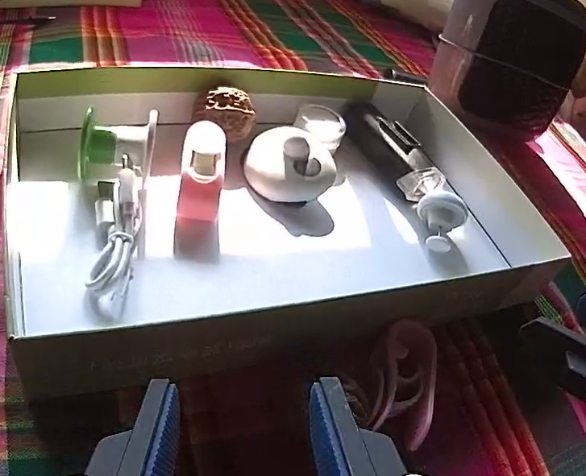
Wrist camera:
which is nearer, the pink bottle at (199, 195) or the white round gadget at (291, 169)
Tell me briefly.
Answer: Going with the pink bottle.
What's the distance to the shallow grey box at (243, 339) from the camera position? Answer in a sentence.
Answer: The shallow grey box at (243, 339) sits about 147 millimetres away.
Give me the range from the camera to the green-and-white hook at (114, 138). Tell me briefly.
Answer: 192 millimetres, roughly.
